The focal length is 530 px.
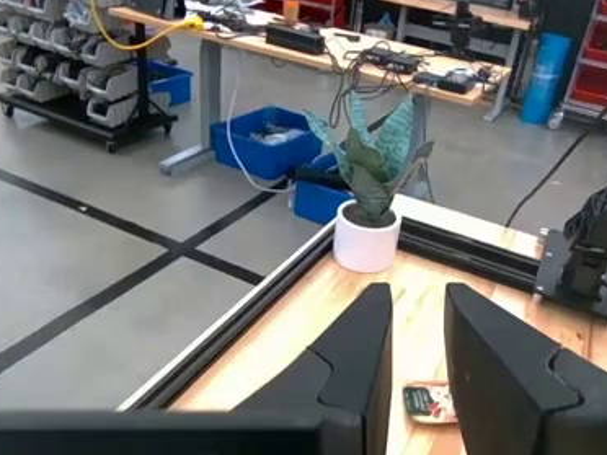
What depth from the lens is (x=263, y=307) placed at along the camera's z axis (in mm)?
680

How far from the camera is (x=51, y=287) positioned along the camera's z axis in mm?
2075

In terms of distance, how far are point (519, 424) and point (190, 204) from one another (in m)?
2.69

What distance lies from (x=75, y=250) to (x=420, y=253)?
184.2 cm

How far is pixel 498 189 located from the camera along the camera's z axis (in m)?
3.15

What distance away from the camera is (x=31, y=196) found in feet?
8.68

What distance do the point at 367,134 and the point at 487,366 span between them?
631 mm

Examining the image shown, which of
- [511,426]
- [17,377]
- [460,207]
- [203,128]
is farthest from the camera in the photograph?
[203,128]

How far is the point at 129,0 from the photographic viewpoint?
2752mm

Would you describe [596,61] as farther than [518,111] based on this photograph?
No

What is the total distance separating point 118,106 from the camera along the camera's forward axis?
3097 millimetres

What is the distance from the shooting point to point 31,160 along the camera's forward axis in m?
2.97

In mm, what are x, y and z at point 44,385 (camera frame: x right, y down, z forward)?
(-754, 467, 1667)

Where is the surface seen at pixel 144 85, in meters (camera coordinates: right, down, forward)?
(-0.913, -0.829, 3.196)

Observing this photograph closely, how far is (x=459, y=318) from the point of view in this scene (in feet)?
0.28

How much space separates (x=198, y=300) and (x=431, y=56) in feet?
4.91

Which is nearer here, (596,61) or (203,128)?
(203,128)

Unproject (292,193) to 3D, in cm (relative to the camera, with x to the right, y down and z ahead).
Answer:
(-4.7, -18.1, 281.2)

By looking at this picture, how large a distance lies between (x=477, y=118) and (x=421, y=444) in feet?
13.76

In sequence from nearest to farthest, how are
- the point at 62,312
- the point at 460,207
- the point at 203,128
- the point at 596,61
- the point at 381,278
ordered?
1. the point at 381,278
2. the point at 62,312
3. the point at 460,207
4. the point at 203,128
5. the point at 596,61

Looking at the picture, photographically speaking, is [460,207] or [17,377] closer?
[17,377]

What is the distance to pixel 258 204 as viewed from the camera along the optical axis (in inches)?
107.81

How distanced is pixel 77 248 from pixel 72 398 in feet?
2.69
